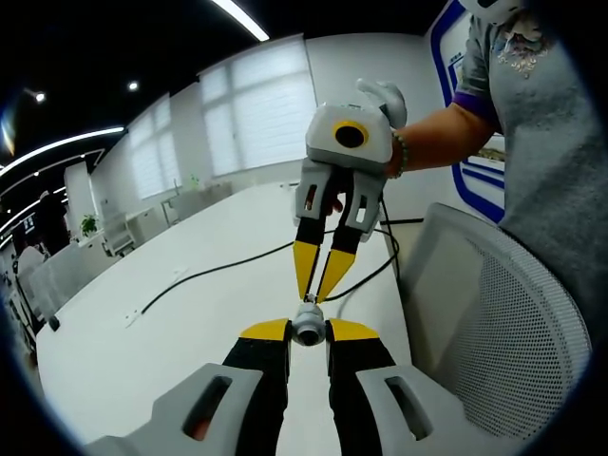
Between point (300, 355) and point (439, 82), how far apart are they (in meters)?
3.050

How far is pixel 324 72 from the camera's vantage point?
6.615 feet

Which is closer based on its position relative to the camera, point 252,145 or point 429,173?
point 429,173

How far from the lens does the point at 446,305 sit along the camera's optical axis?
22.4 cm

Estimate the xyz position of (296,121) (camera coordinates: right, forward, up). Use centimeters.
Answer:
(-13.0, 236.5, 142.6)

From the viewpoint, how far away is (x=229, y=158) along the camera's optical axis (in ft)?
9.040

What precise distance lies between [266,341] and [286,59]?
3.111m

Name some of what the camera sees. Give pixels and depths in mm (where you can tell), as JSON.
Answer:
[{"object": "gland", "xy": [308, 327], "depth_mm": 112}, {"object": "grey mesh chair", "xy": [494, 313]}]

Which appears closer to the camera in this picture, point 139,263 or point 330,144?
point 330,144

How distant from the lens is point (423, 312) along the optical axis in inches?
10.46

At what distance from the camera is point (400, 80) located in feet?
5.923

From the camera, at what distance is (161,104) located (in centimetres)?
266.0

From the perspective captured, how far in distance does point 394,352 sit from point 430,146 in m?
0.299

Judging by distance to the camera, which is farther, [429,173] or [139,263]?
[429,173]

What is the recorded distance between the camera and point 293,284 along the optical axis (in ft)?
1.387

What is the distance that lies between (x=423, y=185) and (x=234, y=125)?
9.081 feet

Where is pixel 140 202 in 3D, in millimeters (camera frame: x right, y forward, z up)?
(-4114, 3669, 666)

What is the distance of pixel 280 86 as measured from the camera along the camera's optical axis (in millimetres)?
2218
